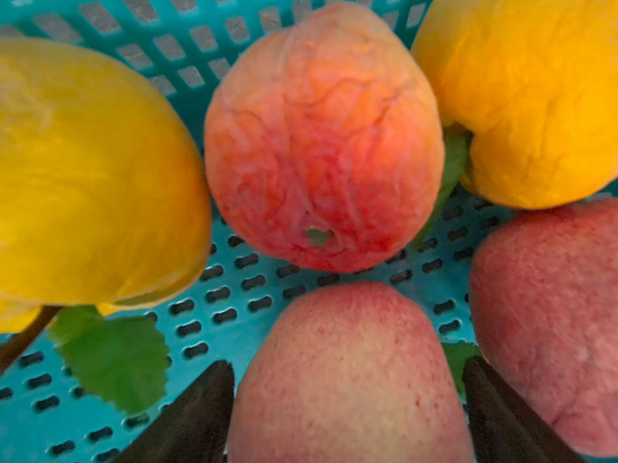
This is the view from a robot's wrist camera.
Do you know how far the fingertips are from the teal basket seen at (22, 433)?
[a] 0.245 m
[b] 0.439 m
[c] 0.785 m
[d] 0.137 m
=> [d] 0.137 m
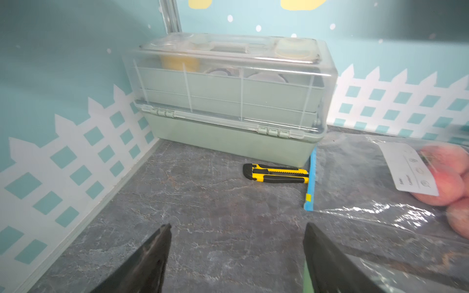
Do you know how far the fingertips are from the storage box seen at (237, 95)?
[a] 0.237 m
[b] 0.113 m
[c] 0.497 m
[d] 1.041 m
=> [a] 0.237 m
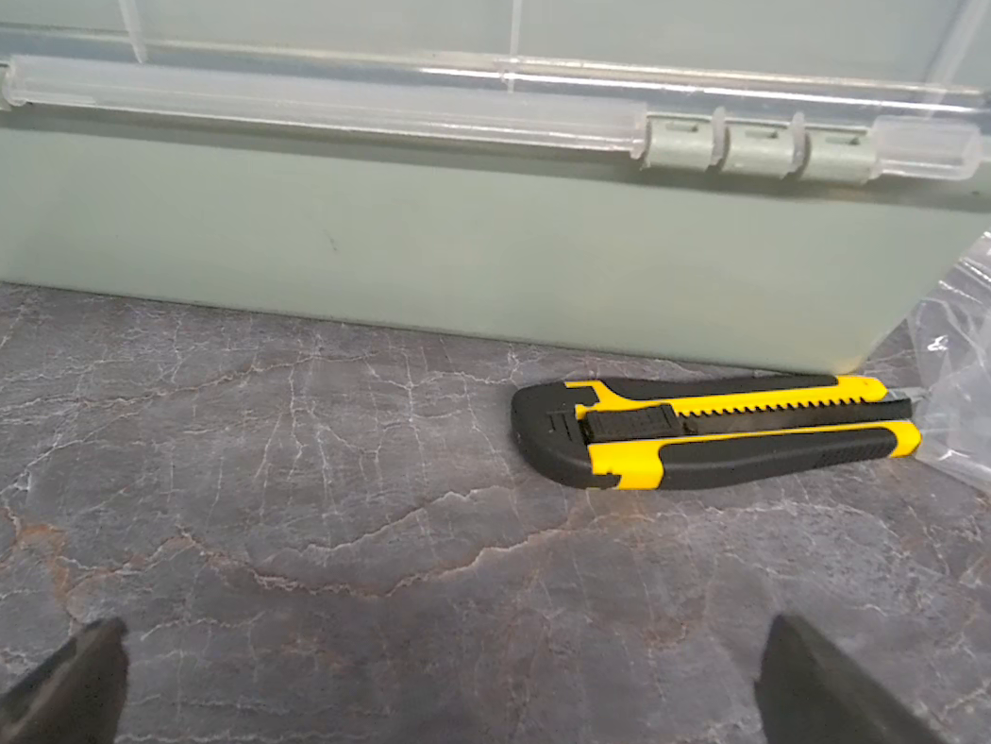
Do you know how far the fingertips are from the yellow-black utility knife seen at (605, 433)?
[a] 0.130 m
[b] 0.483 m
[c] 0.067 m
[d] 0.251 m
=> [a] 0.130 m
